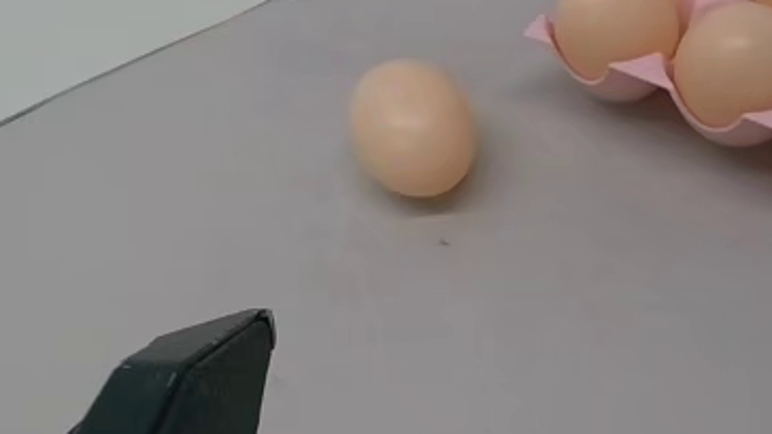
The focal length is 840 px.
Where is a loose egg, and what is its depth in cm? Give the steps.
Position in the image: (413, 126)
Endpoints: (412, 60), (412, 198)
Span in pixels = 198 - 60 = 138 px
Physical span ≈ 4.2 cm
Depth = focal length · physical span / span in pixels = 840 · 4.2 / 138 = 25.6 cm
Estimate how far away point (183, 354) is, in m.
0.08
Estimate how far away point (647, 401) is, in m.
0.21
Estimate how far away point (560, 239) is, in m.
0.25
